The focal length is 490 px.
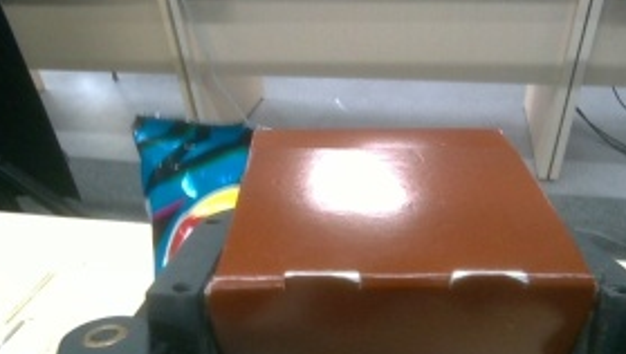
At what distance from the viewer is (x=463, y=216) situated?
0.08m

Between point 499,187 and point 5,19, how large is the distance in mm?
1293

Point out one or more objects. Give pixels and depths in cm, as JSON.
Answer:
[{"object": "glossy brown cardboard box", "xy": [396, 310], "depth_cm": 6.9}, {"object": "blue crisp bag", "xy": [187, 193], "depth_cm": 18.3}]

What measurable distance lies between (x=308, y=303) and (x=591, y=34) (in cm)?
142.5

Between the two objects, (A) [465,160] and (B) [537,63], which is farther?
(B) [537,63]

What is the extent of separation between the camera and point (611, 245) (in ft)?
4.16

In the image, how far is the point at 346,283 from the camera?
67mm

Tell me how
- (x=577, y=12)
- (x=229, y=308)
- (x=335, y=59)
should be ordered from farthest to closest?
1. (x=335, y=59)
2. (x=577, y=12)
3. (x=229, y=308)

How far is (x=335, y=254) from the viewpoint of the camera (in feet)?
0.23

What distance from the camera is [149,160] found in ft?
0.66

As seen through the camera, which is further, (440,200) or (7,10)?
(7,10)

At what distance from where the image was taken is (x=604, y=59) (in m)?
1.27

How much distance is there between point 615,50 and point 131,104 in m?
1.86

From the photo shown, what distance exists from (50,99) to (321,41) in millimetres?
1521

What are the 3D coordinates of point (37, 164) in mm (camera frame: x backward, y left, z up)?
(-1339, 739, 31)

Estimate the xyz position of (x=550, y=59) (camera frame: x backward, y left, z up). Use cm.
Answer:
(-132.6, -65.0, 32.1)

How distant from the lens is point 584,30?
4.084 ft

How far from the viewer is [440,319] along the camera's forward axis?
0.07m
